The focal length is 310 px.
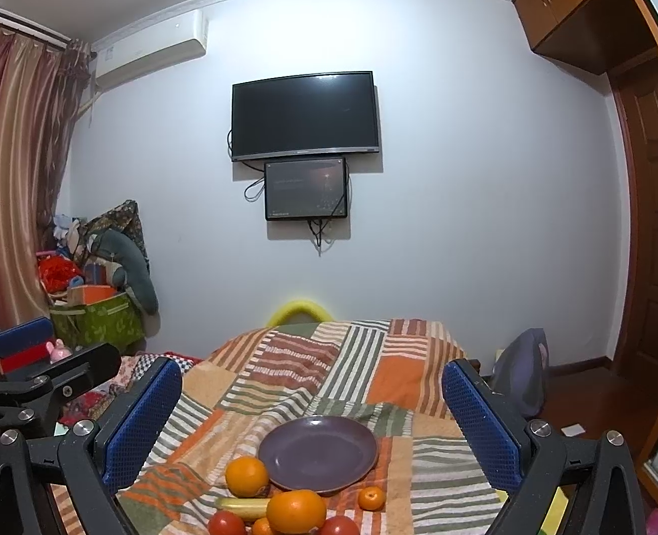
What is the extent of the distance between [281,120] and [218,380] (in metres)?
1.231

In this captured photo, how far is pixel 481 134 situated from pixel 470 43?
59.2cm

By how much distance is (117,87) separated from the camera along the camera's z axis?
1.488 m

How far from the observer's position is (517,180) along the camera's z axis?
1402 millimetres

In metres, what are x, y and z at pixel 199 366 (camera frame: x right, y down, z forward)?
(-0.303, 0.233, 0.662)

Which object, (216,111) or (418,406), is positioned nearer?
(418,406)

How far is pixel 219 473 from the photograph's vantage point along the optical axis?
15.30 inches

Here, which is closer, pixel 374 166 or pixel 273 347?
pixel 273 347

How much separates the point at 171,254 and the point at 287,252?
68.4cm

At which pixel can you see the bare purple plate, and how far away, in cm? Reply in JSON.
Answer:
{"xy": [317, 452], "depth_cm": 44.6}

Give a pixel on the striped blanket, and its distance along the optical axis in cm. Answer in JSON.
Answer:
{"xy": [440, 495], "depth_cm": 32.5}

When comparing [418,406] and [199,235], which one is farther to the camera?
[199,235]

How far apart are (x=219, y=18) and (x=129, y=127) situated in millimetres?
899

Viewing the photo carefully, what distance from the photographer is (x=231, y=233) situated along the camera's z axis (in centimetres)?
155.6

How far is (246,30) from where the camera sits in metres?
1.393

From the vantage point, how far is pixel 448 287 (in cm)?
150.8

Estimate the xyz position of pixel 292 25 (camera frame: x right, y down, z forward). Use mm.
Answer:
(-183, -1379, 1374)

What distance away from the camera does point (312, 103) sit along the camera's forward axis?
1369mm

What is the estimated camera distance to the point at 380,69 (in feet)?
4.535
